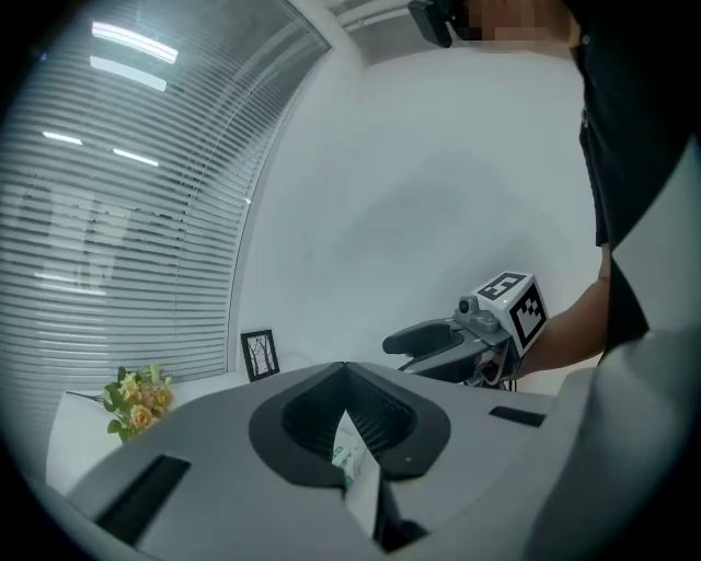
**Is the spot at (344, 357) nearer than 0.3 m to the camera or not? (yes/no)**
no

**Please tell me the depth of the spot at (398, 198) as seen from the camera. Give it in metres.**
0.556 m, roughly.

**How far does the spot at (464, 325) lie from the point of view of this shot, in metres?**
Looks like 0.182 m.

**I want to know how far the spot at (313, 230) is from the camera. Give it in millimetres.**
I'd estimate 712 mm.

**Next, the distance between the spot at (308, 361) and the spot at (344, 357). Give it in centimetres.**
I get 19.3 cm.

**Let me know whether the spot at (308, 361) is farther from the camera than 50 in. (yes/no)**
no

